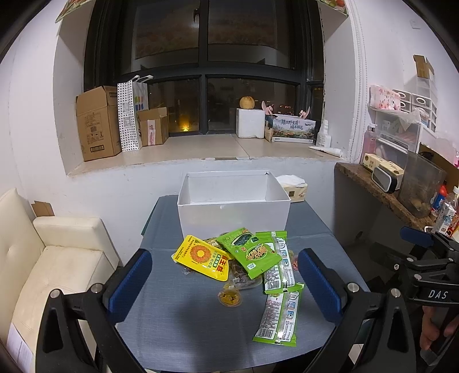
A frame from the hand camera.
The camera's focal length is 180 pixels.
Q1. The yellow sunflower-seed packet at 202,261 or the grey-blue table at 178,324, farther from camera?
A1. The more distant is the yellow sunflower-seed packet.

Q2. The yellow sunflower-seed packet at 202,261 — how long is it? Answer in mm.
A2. Roughly 125 mm.

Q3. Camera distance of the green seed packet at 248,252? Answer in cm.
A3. I'd say 36.1 cm.

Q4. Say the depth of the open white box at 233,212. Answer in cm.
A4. About 43.1 cm.

